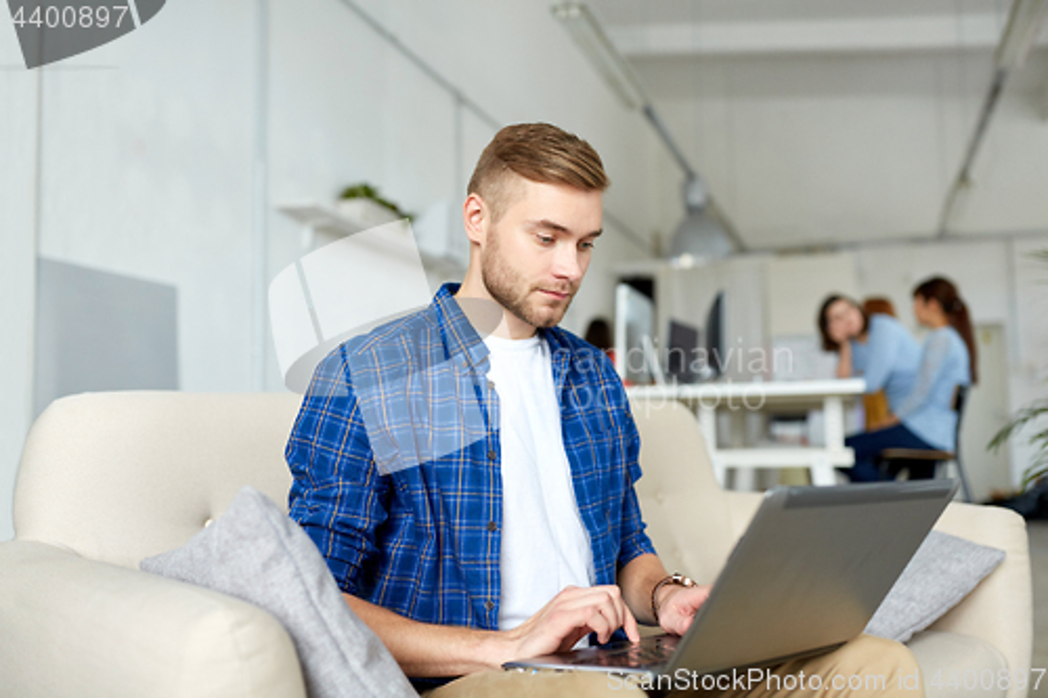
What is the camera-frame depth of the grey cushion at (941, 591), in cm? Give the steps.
Edge pixels: (865, 632), (1004, 552)
Actual span across the view ≈ 30.6 cm
Span in pixels = sqrt((1004 - 865)^2 + (632 - 552)^2) = 160 px
Focal length ≈ 880 px
Distance = focal length * actual span / span in pixels = 880 * 30.6 / 160 = 168.3 cm
